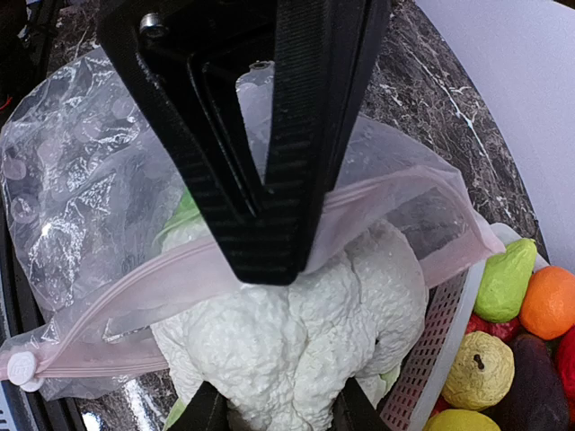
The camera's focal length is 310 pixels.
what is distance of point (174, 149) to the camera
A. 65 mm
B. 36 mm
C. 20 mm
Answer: A.
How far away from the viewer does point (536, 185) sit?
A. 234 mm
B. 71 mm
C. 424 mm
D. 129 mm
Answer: C.
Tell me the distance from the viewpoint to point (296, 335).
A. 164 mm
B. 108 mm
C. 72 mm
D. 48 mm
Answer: C.
